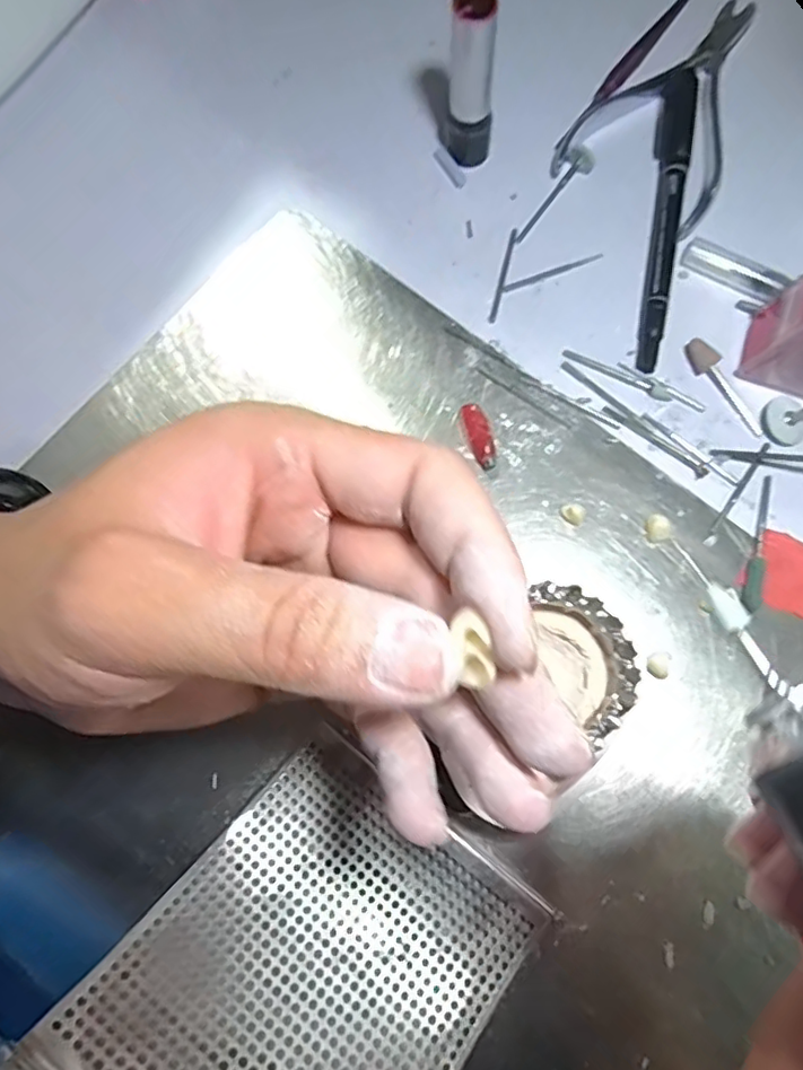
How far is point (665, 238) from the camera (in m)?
0.26
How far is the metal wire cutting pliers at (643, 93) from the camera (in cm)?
28.0
